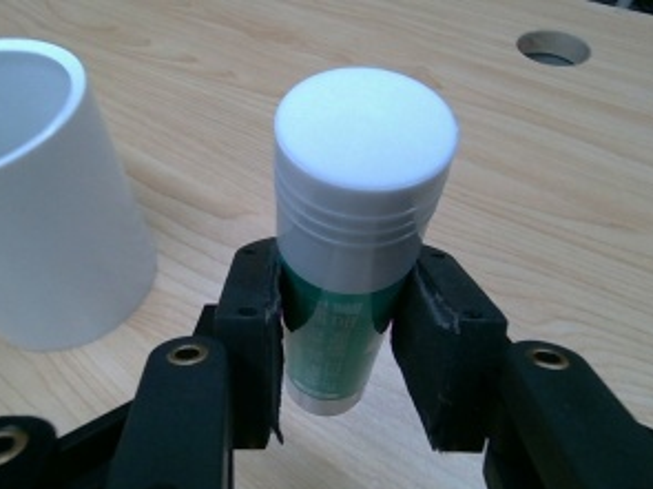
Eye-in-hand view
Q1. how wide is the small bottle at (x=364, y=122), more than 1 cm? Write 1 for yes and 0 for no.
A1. 1

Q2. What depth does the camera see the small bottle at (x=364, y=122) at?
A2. 7 cm.

